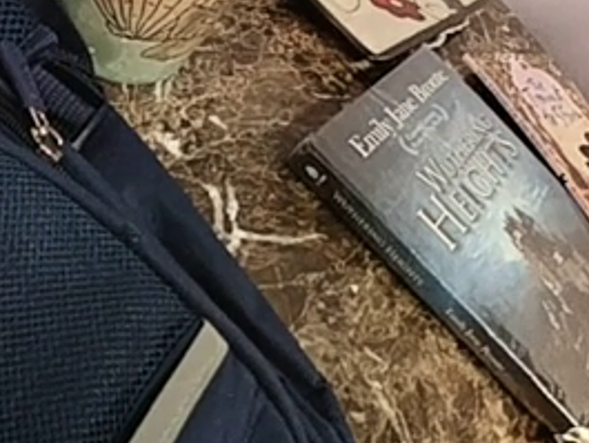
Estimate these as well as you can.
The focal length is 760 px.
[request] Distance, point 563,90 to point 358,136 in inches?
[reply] 10.0 inches.
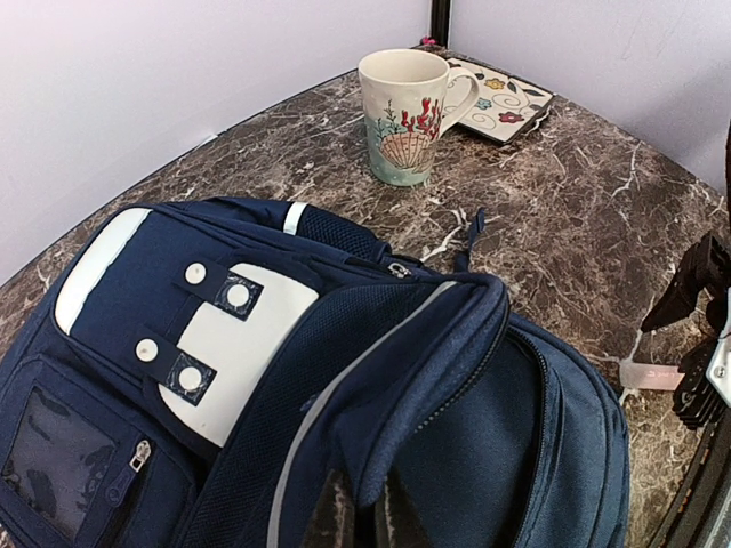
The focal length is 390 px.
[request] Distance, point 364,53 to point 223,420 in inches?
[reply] 27.9 inches.
